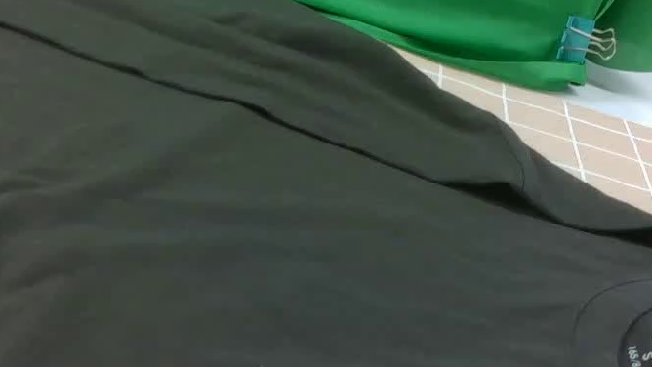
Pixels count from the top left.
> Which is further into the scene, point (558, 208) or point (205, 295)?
point (558, 208)
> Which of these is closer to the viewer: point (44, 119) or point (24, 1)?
point (44, 119)
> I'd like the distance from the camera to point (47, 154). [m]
0.415
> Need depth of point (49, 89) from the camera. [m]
0.463
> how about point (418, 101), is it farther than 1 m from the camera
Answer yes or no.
No.
